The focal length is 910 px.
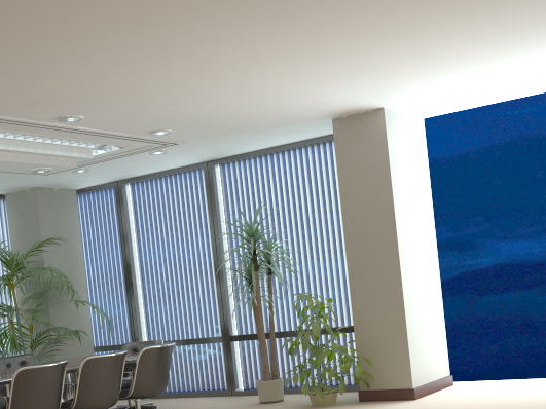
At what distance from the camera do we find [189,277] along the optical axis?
12.0 meters

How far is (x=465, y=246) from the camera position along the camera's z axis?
35180mm

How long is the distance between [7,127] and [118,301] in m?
4.77

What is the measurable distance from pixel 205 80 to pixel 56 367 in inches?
110

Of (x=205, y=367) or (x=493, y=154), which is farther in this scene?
(x=493, y=154)

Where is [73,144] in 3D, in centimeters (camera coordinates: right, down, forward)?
(-211, -63, 966)

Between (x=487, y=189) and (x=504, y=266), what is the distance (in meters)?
2.98

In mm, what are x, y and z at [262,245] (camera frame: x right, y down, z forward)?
(-130, 513, 11426)

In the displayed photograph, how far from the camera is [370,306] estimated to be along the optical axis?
9.63 metres

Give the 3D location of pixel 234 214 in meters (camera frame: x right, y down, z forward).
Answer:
(-0.49, 0.13, 11.73)

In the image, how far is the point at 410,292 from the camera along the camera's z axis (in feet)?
31.6

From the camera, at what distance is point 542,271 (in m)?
34.6

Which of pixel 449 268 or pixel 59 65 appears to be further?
pixel 449 268

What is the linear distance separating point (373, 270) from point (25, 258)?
15.2 ft

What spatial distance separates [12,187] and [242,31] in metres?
6.59

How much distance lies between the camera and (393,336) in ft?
31.1

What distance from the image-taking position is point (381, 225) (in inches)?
378

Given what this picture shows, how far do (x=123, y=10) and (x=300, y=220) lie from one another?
5.90 m

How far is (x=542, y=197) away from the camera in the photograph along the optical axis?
1373 inches

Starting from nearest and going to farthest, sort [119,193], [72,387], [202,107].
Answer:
[202,107] < [72,387] < [119,193]

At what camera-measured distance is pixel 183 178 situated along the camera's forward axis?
12101mm

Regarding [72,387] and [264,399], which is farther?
[264,399]

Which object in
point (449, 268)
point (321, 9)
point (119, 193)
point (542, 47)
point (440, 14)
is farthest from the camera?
point (449, 268)
